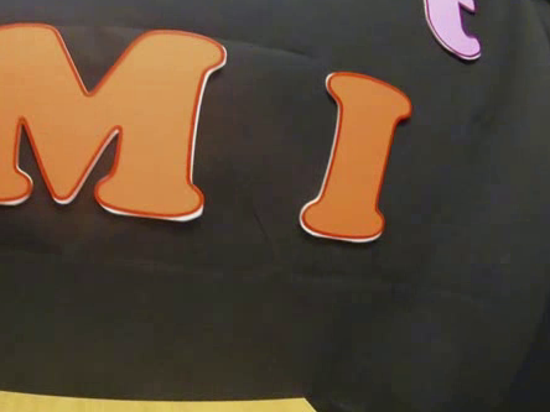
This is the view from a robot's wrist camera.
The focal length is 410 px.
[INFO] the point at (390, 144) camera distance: 0.64 m
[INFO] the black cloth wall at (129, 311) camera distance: 0.53 m
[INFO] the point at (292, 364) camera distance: 0.65 m
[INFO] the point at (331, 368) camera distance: 0.68 m
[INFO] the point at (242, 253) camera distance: 0.58 m
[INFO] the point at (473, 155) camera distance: 0.70 m
